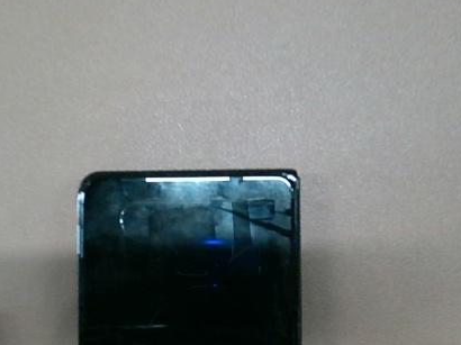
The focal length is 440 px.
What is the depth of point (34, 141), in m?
0.150
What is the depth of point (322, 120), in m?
0.146
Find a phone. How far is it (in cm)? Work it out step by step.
Location: (189, 254)
Edges: (79, 322), (300, 321)
Size in the image = sqrt((300 - 79)^2 + (322 - 321)^2) = 221 px
True size ≈ 6.9 cm
Depth = focal length * true size / size in the image = 440 * 6.9 / 221 = 13.7 cm
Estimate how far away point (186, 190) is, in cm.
13.6
